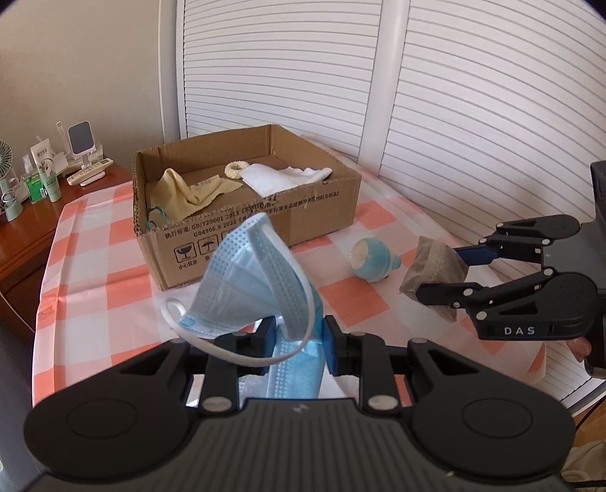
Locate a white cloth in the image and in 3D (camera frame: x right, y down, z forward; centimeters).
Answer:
(280, 176), at (-2.6, -11.1, 39.0)

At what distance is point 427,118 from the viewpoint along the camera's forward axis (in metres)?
0.415

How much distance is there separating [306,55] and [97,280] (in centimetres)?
59.4

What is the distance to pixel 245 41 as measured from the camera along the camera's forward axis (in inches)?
22.86

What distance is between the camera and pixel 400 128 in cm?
45.9

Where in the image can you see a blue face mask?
(250, 288)

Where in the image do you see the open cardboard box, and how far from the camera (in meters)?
[259, 232], 0.117 meters

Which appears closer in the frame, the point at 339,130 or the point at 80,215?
the point at 80,215

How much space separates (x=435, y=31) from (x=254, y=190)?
0.410 metres

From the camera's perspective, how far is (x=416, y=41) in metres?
0.345

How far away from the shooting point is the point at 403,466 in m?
0.039

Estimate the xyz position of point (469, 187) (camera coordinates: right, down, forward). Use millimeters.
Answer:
(307, -122, 430)

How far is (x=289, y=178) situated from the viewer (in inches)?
15.27

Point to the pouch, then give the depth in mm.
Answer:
(432, 261), 210 mm

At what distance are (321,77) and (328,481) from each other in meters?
0.654

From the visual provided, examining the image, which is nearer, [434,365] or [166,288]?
[434,365]

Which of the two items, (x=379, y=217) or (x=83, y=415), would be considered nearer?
(x=83, y=415)

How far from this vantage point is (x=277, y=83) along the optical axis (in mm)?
605

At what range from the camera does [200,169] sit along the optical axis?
454mm

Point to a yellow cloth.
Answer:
[186, 189]

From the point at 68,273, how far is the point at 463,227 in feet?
2.117

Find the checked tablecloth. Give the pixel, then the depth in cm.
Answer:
(95, 265), 28.6 cm

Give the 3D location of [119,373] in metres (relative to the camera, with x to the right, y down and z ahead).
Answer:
(-0.052, 0.034, 0.064)
